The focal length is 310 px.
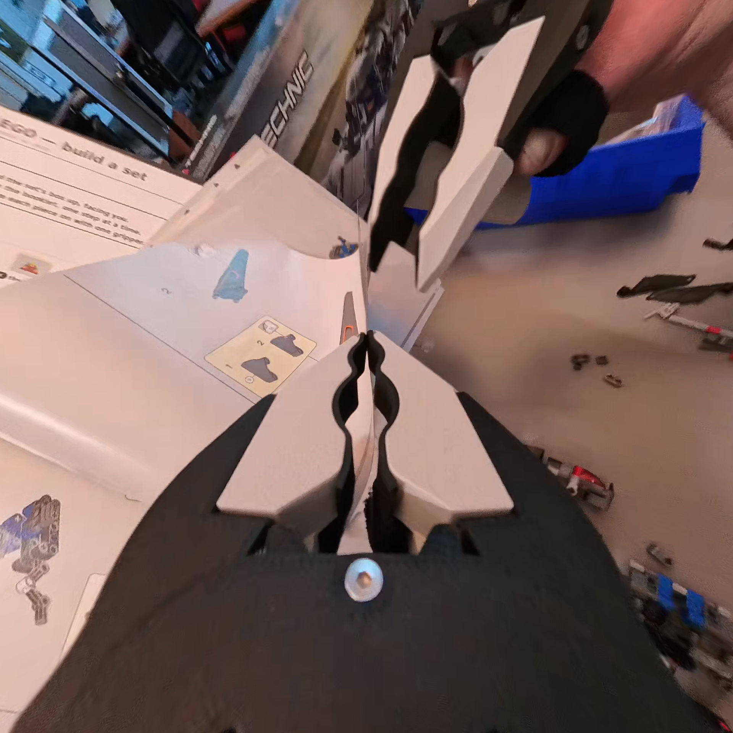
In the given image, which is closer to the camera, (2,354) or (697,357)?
(2,354)

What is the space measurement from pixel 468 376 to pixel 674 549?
0.712 feet

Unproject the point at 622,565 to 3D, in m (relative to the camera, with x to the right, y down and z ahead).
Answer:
(0.209, 0.163, 0.252)

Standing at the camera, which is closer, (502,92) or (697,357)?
(502,92)

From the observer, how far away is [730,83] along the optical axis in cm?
14.3

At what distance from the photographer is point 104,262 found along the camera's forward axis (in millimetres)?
195

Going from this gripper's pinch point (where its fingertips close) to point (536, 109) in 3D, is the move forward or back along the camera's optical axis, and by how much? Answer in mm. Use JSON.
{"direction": "back", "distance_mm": 29}

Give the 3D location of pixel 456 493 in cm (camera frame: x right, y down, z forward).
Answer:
(1.9, 2.7, 6.6)

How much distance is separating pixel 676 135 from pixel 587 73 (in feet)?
0.686

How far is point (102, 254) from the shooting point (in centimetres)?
21.2

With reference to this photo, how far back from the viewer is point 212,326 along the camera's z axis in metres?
0.187

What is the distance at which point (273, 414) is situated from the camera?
87mm

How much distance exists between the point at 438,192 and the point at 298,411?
0.379ft

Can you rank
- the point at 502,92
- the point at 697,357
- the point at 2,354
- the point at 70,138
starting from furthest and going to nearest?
the point at 697,357
the point at 70,138
the point at 2,354
the point at 502,92

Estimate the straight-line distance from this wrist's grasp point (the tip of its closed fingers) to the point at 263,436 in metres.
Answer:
0.084

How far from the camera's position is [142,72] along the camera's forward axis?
9.321ft

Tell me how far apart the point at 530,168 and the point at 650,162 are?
24.0 centimetres

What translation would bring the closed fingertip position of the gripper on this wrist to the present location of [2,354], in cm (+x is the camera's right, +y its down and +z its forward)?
(-19.3, 0.9, 1.2)

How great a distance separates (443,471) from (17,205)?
311mm

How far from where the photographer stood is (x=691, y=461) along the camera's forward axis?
253 mm

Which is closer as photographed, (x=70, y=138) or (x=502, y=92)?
(x=502, y=92)

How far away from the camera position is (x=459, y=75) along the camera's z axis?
15.7 cm

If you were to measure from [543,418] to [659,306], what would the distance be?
6.03 inches

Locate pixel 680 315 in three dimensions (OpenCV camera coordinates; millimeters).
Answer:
(296, -48, 289)

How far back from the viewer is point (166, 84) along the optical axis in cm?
289.6

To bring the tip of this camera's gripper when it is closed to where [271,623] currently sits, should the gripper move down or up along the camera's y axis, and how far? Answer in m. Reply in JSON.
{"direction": "down", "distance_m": 0.053}

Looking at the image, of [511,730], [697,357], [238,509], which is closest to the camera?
[511,730]
